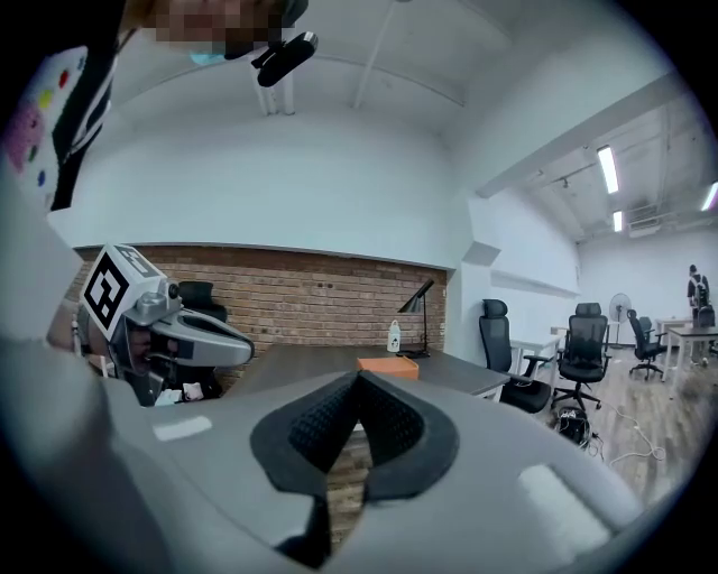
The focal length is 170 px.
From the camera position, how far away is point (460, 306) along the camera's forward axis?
4.356ft

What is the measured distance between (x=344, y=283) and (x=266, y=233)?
66.6 centimetres

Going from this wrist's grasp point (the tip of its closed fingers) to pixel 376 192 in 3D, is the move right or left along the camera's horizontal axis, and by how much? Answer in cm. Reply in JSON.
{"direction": "right", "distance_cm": 14.5}

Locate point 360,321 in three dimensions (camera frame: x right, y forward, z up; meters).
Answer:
(0.011, 1.296, -0.260)

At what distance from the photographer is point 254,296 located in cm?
112.2

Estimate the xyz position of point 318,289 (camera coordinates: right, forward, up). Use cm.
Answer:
(-30.5, 123.8, -1.6)

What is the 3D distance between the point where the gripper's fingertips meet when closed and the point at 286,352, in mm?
1042

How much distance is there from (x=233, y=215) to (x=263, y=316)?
2.493 feet

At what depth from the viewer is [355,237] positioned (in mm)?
1189

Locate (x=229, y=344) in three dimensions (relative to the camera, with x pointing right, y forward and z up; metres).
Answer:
(-0.133, 0.144, -0.059)

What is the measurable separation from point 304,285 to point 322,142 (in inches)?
48.56

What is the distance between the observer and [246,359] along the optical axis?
0.157 metres

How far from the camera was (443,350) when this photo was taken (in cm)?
146.6

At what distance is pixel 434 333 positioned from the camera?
1448mm

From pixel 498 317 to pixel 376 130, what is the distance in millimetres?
2140

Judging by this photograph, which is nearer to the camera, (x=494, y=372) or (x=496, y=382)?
(x=496, y=382)

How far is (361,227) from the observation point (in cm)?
120.6

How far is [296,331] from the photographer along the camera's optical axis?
1.178m

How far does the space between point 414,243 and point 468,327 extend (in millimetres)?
866

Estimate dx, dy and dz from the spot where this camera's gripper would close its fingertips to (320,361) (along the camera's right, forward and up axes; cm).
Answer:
(-21.1, 78.7, -36.1)

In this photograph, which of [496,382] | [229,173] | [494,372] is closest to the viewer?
[496,382]

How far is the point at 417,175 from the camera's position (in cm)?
137.7

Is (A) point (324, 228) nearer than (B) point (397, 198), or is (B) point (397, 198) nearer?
(A) point (324, 228)

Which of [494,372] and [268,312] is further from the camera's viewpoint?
[268,312]

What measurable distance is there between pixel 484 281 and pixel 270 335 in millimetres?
1876

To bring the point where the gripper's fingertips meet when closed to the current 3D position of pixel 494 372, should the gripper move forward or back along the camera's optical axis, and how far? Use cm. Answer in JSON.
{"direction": "forward", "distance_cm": 59.6}

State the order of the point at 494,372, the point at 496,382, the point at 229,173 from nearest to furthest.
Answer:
1. the point at 496,382
2. the point at 494,372
3. the point at 229,173
